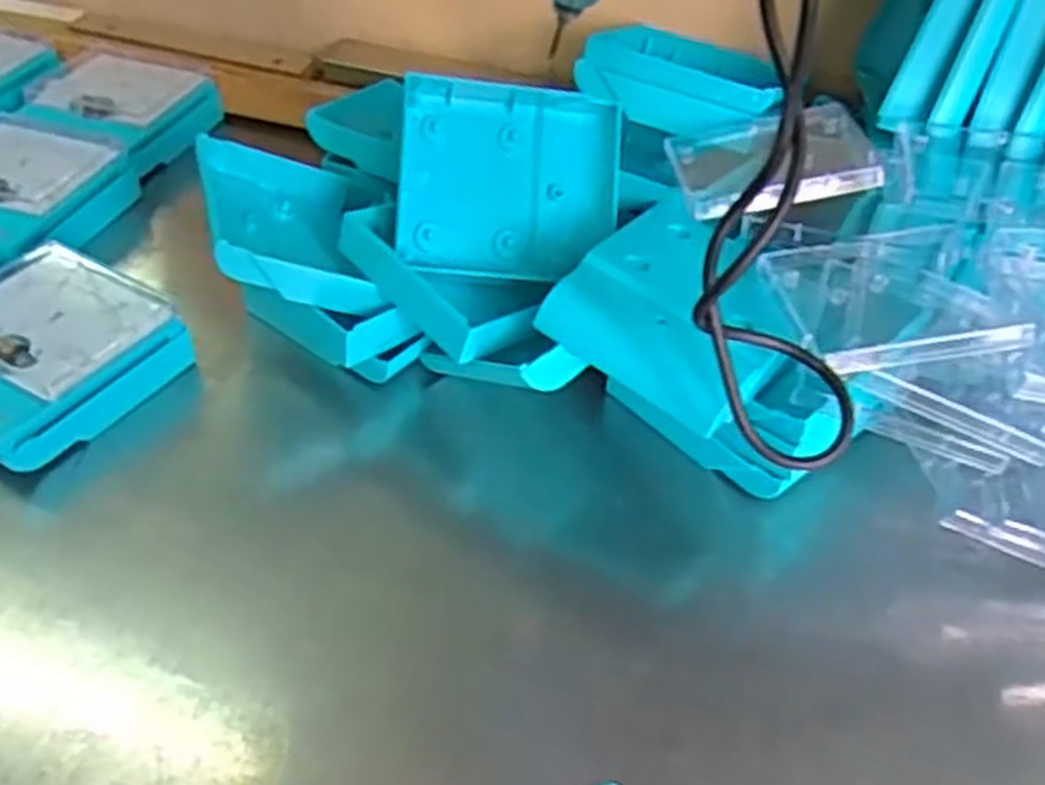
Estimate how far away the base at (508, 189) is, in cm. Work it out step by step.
Endpoints: (398, 178), (619, 178)
Actual size ≈ 11.7 cm
Size in pixels = 619 - 398 = 221 px
Focal length ≈ 970 px
Depth = focal length × actual size / size in pixels = 970 × 11.7 / 221 = 51.4 cm
